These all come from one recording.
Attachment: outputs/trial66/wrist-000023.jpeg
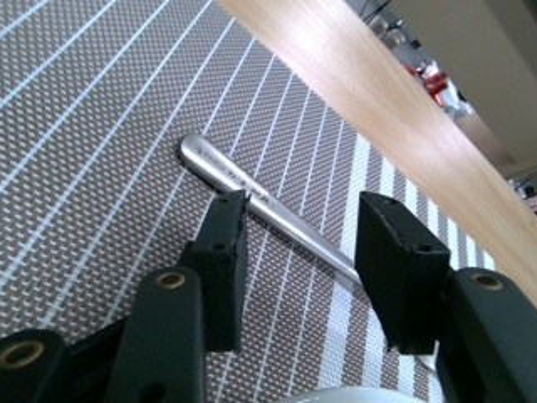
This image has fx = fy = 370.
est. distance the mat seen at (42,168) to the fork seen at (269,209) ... 3.0 in.
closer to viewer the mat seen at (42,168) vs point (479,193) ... The mat seen at (42,168).
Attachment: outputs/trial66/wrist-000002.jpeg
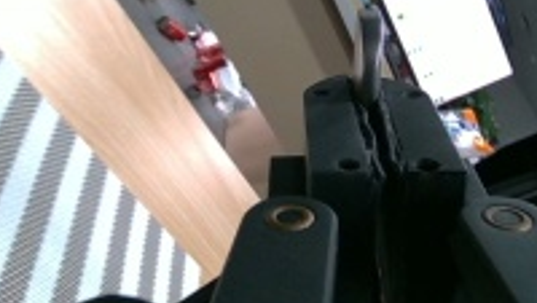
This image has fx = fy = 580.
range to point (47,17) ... 10.5 in.
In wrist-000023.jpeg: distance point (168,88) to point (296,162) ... 2.5 in.
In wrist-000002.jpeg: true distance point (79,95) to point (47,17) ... 1.5 in.
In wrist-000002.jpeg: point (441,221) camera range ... 3.2 in.
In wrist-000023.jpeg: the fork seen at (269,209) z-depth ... 5.5 in.
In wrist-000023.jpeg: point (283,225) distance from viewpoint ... 5.6 in.
